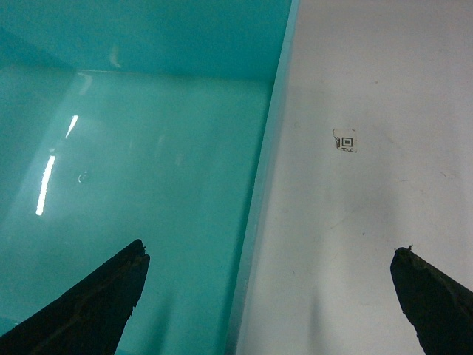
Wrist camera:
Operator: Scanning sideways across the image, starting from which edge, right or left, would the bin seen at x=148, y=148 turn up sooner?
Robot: left
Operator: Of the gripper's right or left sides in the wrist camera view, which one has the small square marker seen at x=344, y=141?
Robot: right
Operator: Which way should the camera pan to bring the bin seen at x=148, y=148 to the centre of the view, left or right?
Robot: left
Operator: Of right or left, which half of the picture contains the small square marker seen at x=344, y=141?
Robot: right
